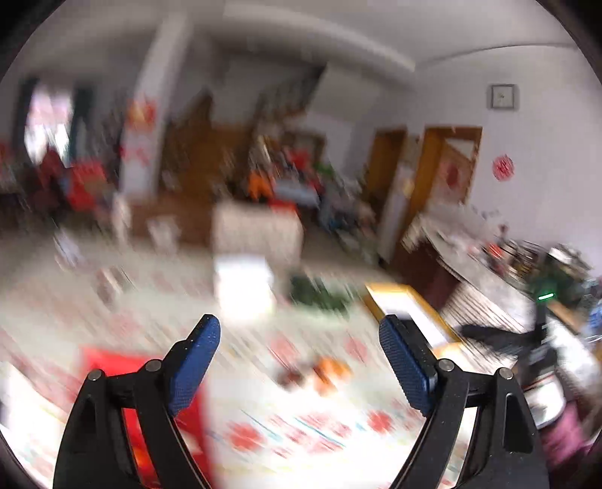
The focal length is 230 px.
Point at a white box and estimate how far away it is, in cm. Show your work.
Location: (243, 282)
Edges: (214, 291), (273, 285)
Span in pixels = sqrt((273 - 214)^2 + (291 - 285)^2) = 59 px
True span ≈ 15.7 cm
Distance = focal length * true span / span in pixels = 230 * 15.7 / 59 = 61.2 cm
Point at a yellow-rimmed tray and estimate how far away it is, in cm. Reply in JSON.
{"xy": [410, 312], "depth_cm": 74.0}
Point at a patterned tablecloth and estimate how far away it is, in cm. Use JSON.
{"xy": [301, 425], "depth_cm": 31.5}
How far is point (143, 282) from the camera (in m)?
0.55
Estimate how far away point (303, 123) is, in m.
4.45
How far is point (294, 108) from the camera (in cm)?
428.7
